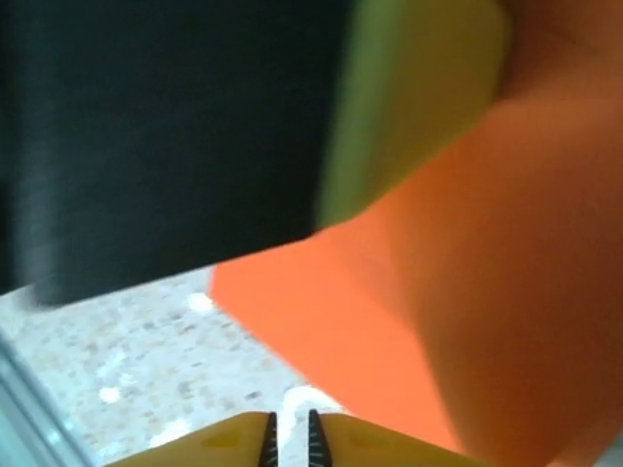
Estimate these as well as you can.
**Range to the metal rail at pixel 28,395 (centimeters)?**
28.2 centimetres.

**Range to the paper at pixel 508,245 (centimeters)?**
9.3 centimetres.

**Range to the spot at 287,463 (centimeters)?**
14.9 centimetres.

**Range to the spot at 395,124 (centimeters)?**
6.2 centimetres.

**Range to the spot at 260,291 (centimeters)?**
13.7 centimetres.

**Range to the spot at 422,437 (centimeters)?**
11.6 centimetres.

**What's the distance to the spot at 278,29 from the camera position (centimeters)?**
5.2 centimetres.

